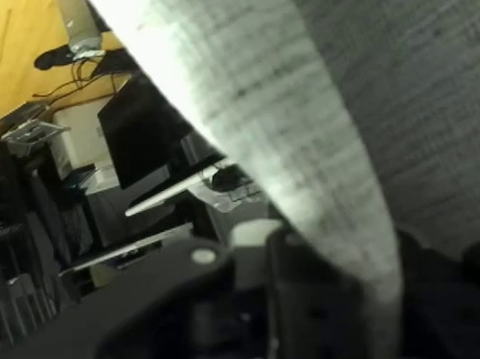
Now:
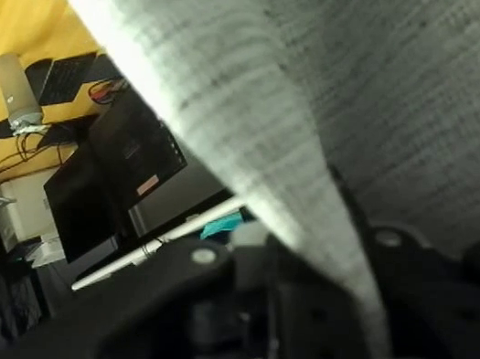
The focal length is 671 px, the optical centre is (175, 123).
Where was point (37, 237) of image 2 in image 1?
[90, 165]
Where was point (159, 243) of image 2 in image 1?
[214, 171]
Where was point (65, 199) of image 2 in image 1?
[119, 127]
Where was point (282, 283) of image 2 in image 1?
on the gripper
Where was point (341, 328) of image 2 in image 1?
on the gripper
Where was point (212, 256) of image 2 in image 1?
on the gripper
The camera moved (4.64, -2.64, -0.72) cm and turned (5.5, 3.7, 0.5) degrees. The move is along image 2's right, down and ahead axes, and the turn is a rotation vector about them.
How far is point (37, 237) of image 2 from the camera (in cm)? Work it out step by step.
Same point in image 1: (90, 165)
Lens distortion: small
Corrected for the turn = (90, 165) rotated by (-5.5, -3.7, -0.5) degrees = (45, 232)
Shift in x = 45 - 37 = 8 px, too small to triangulate
Depth ≈ 340.4 cm
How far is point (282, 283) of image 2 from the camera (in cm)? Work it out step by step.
Same point in image 1: it moves with the camera, so can't triangulate
Depth ≈ 10.8 cm
